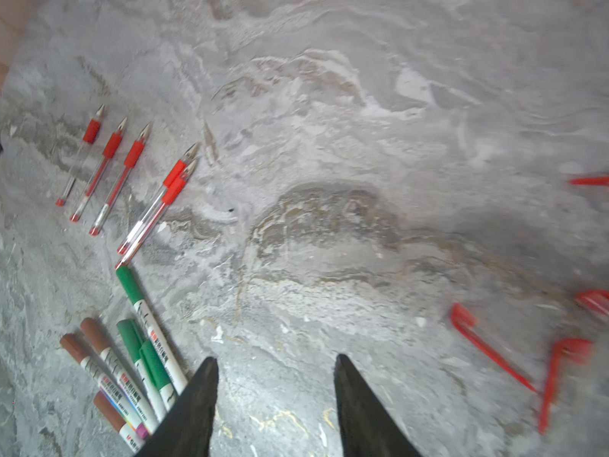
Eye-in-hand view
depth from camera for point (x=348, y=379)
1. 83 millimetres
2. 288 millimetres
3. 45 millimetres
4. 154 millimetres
1.
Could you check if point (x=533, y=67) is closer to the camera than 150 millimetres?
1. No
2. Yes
1.
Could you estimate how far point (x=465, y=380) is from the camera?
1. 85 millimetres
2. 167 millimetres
2.
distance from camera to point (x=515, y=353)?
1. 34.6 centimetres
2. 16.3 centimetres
2.
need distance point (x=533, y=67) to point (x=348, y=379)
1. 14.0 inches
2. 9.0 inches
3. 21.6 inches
2.
